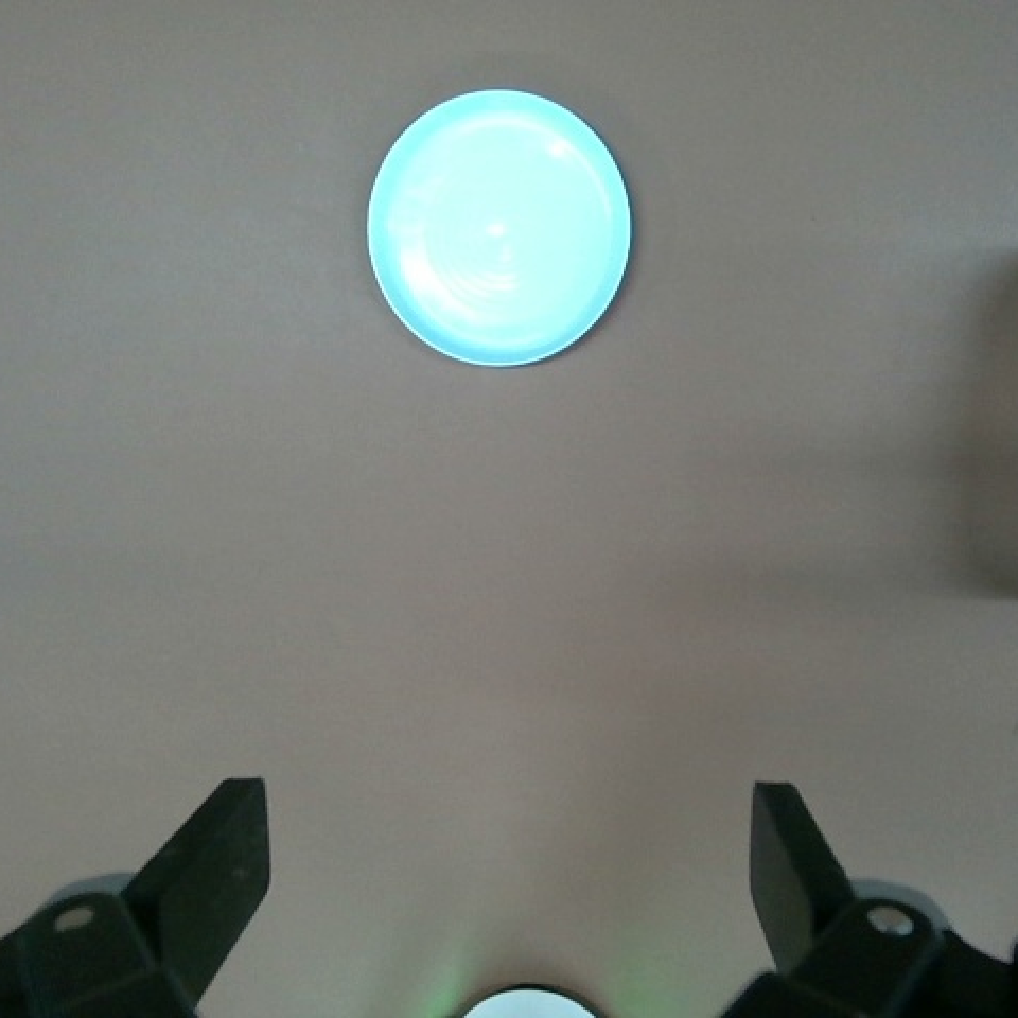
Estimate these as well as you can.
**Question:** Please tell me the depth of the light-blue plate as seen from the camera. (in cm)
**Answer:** 57.9 cm.

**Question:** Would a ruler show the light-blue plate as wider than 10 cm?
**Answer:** Yes

